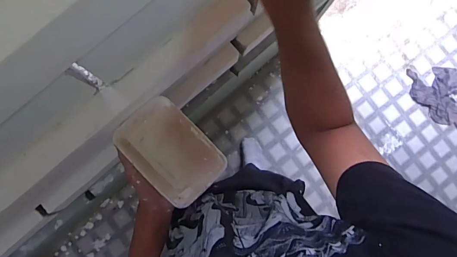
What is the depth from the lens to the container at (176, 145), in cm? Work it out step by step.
Edges: (132, 114), (207, 188)
Actual size across the view: about 17.6 cm
Size in pixels = sqrt((207 - 132)^2 + (188 - 114)^2) = 105 px
Focal length: about 330 px
Distance from the camera = focal length * actual size / size in pixels = 330 * 17.6 / 105 = 55.3 cm
